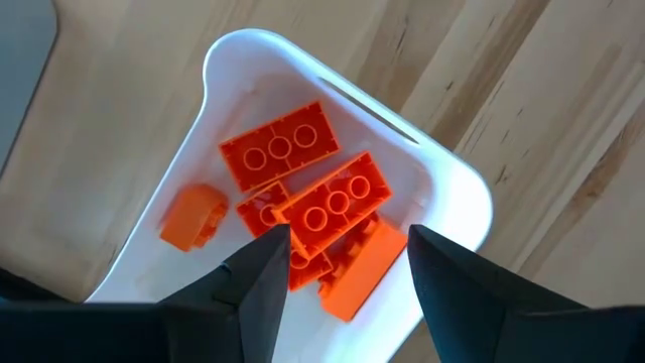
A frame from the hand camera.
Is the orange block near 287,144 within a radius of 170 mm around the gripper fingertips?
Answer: yes
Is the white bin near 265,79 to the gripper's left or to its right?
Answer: left
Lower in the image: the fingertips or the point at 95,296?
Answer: the point at 95,296
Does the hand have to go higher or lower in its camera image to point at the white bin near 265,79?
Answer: up
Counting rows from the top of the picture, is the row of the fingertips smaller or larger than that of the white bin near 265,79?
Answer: larger
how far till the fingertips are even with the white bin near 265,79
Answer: 124 mm
